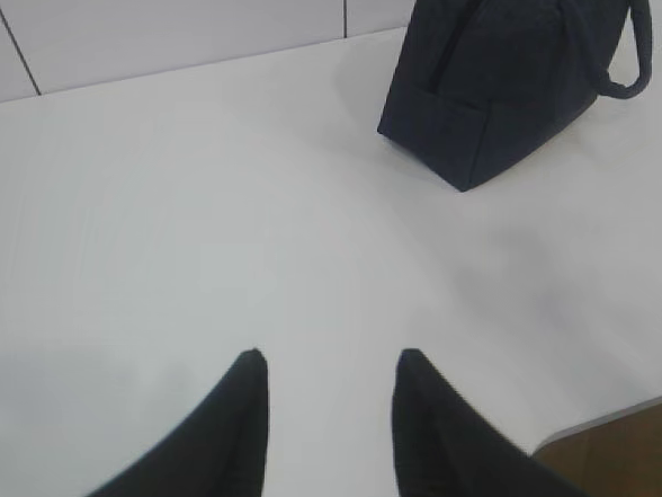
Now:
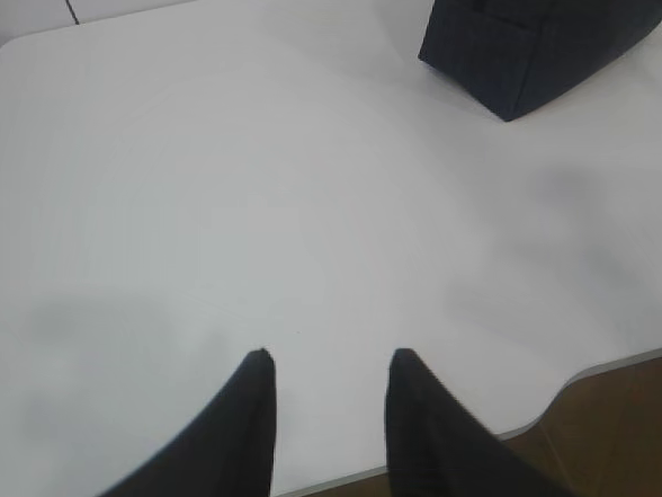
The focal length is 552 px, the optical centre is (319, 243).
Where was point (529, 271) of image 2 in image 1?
[493, 337]
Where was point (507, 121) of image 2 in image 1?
[462, 191]
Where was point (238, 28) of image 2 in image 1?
[201, 101]
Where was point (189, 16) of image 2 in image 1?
[152, 88]
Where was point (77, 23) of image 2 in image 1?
[38, 94]
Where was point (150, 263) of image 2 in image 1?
[115, 340]
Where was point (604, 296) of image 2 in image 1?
[564, 362]
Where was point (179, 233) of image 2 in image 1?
[145, 308]
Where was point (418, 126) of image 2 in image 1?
[379, 196]
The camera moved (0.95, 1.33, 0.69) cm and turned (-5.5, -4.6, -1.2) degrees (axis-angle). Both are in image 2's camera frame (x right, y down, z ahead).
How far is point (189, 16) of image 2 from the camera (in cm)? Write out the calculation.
In image 1: (152, 88)
Lens distortion: small
Corrected for the turn = (152, 88) rotated by (5.5, 4.6, 1.2) degrees = (199, 30)
Disparity in y = 30 - 16 = 14 px
Pixels from centre = 30 - 243 = -213 px
Depth = (focal length * move down - pixels from centre * move ahead) / disparity = (552 * 1.33 - (-213) * 0.69) / 14 = (734.16 - (-146.97)) / 14 = 881.13 / 14 = 62.9 cm
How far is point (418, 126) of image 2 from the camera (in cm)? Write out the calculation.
In image 1: (379, 196)
Lens distortion: small
Corrected for the turn = (379, 196) rotated by (5.5, 4.6, 1.2) degrees = (427, 143)
Disparity in y = 143 - 126 = 17 px
Pixels from centre = 143 - 243 = -100 px
Depth = (focal length * move down - pixels from centre * move ahead) / disparity = (552 * 1.33 - (-100) * 0.69) / 17 = (734.16 - (-69)) / 17 = 803.16 / 17 = 47.2 cm
